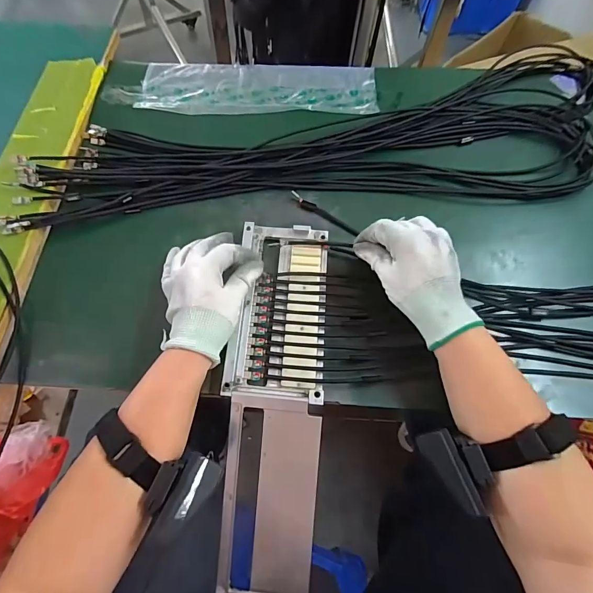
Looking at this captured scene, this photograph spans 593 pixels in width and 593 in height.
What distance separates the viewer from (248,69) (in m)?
0.570

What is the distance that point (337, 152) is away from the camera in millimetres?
503

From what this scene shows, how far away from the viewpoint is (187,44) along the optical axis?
1.883 metres

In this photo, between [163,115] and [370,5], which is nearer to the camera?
[163,115]

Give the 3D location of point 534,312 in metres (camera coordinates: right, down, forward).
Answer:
(0.250, 0.017, 0.422)

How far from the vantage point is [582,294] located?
17.19 inches

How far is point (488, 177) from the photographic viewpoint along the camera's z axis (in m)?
0.519

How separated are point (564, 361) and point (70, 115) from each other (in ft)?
2.216

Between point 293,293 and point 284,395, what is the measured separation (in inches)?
4.41

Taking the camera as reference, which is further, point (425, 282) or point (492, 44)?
point (492, 44)

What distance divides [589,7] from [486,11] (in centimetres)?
39.1

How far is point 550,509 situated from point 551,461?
34 mm

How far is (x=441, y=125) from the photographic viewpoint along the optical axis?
1.749 ft

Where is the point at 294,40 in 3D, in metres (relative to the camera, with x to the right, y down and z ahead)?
(-0.008, -0.475, 0.701)

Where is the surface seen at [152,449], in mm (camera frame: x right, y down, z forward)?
(-118, 124, 297)

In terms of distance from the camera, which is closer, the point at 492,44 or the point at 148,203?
the point at 148,203

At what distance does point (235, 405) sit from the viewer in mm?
358

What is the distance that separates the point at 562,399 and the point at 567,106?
1.270 feet

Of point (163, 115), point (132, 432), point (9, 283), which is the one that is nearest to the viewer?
point (132, 432)

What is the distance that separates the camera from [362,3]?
2.142 feet

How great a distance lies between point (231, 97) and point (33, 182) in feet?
0.957

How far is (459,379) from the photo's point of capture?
1.184 feet

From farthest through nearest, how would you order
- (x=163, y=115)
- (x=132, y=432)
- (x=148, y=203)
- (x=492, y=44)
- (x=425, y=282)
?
(x=492, y=44) → (x=163, y=115) → (x=148, y=203) → (x=425, y=282) → (x=132, y=432)
